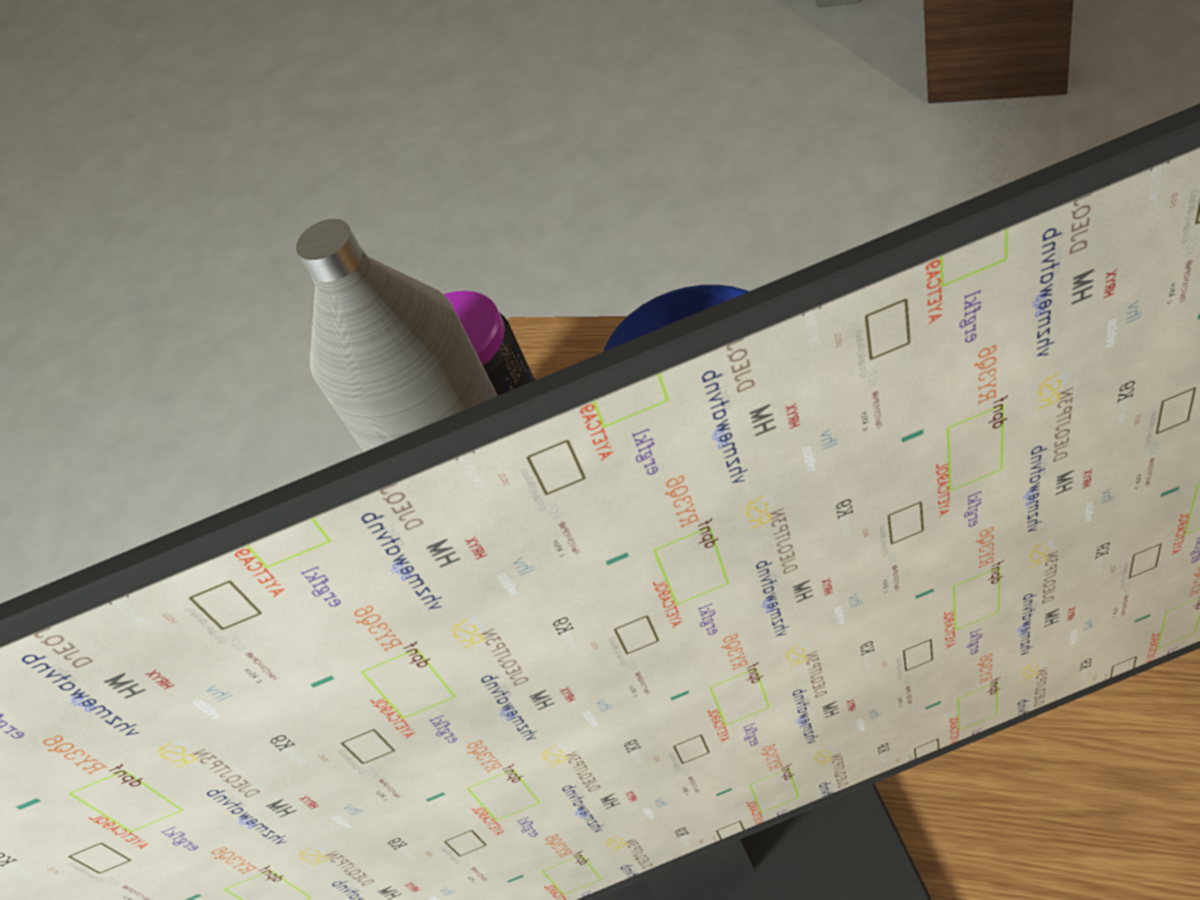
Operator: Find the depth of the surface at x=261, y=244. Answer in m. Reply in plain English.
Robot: Approximately 2.15m.
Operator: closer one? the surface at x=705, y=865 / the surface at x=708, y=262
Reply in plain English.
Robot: The surface at x=705, y=865 is closer to the camera.
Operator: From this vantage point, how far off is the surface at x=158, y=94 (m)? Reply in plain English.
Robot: Roughly 2.55m from the viewpoint.
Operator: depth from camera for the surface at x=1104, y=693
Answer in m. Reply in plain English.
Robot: Estimated at 0.69m.
